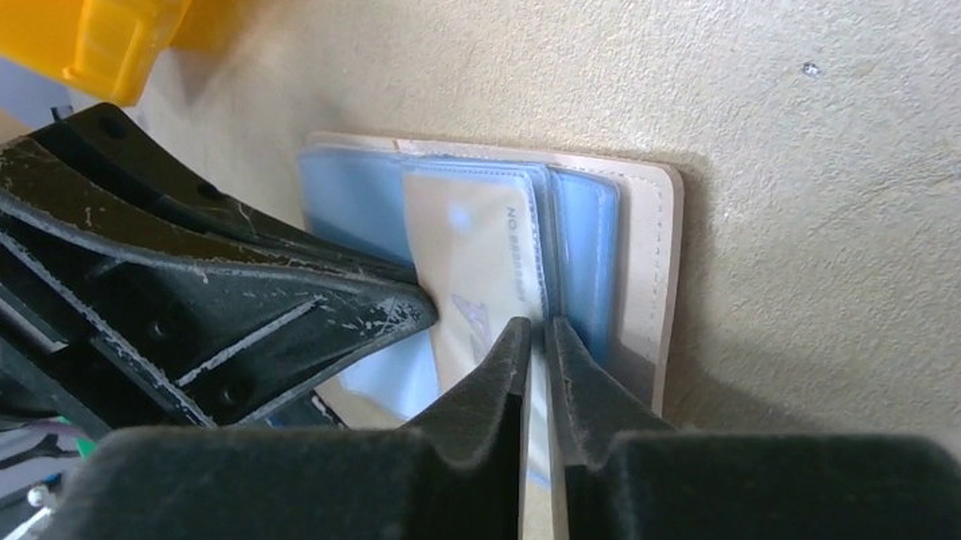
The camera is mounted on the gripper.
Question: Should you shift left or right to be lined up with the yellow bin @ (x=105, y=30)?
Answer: left

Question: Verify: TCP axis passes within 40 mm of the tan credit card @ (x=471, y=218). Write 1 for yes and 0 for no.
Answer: 1

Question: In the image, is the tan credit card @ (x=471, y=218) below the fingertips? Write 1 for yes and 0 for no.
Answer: 0

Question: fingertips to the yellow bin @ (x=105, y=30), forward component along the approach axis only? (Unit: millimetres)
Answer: 144

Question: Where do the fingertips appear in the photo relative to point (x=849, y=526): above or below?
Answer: above

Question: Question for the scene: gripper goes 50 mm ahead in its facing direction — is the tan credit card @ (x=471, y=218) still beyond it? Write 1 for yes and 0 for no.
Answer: 0

